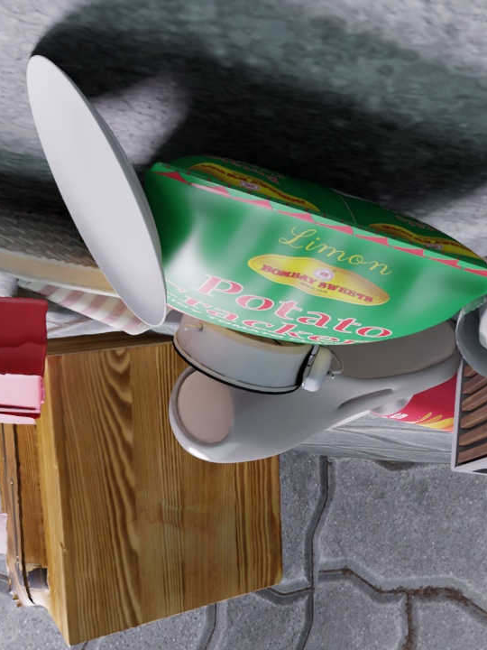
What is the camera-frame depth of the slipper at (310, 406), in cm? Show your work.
Edge pixels: (170, 421), (457, 371)
True size parallel to the image plane ~ 23.7 cm
Size in pixels = sqrt((457 - 170)**2 + (421 - 371)**2) = 291 px
Focal length ~ 830 px
Distance = focal length * true size / size in pixels = 830 * 23.7 / 291 = 67.6 cm
